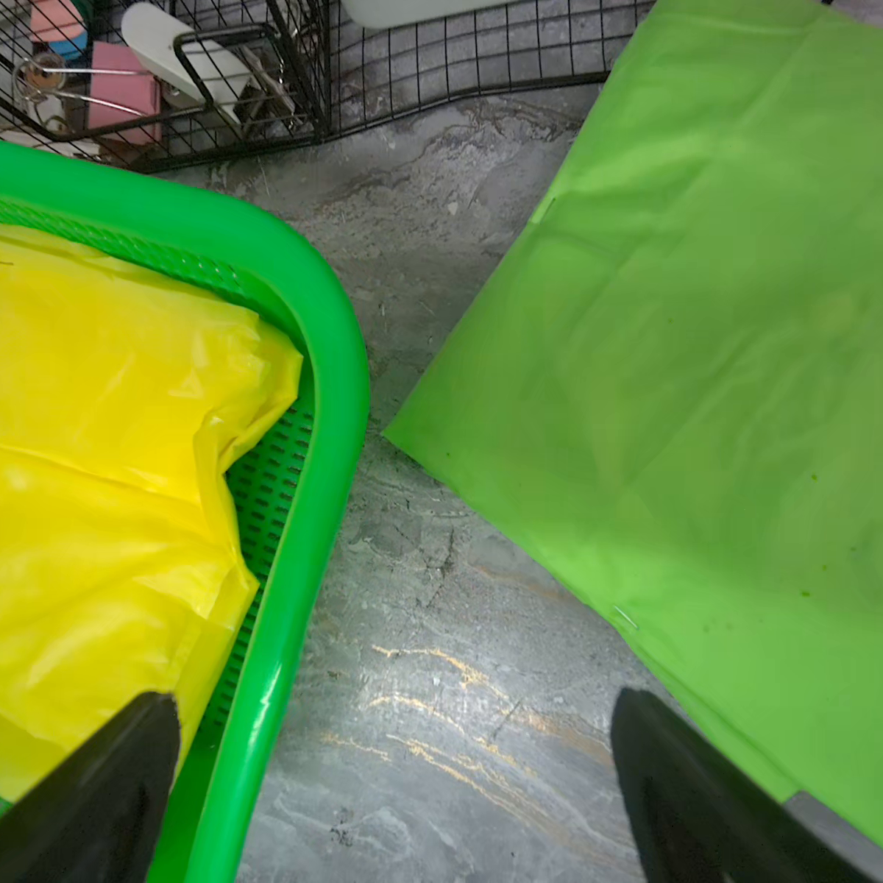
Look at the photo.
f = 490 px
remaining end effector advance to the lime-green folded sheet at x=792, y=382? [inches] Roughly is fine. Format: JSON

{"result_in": 4}

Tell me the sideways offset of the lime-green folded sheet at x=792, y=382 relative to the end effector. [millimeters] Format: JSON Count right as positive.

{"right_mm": 133}

